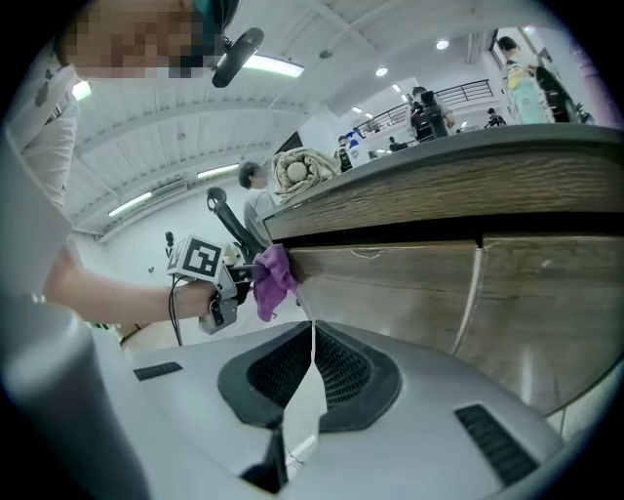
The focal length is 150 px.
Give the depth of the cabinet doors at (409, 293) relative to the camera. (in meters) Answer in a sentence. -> It's about 0.165m away.
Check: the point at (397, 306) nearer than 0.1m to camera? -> no
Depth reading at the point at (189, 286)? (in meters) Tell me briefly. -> Looks like 0.196m.
